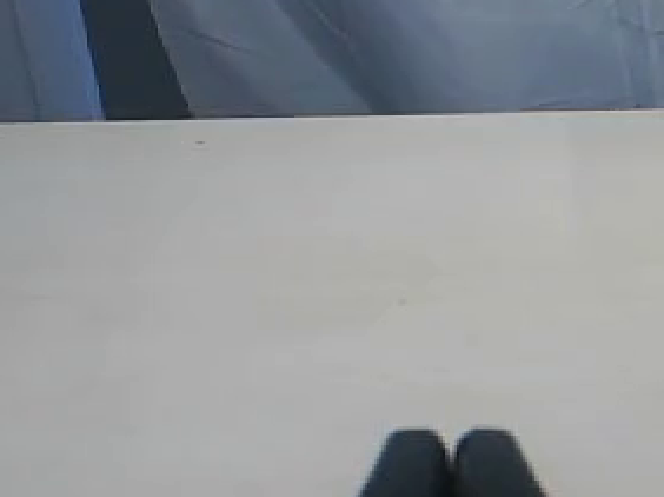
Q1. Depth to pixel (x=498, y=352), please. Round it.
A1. ~48 cm

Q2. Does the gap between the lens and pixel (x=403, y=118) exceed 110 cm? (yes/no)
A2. No

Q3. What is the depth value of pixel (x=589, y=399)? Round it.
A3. ~44 cm

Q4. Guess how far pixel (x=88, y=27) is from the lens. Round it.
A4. ~102 cm

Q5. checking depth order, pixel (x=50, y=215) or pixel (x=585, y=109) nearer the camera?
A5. Pixel (x=50, y=215)

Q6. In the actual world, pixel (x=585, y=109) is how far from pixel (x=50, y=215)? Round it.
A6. ~41 cm

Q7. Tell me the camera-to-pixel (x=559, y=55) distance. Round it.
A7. ~83 cm

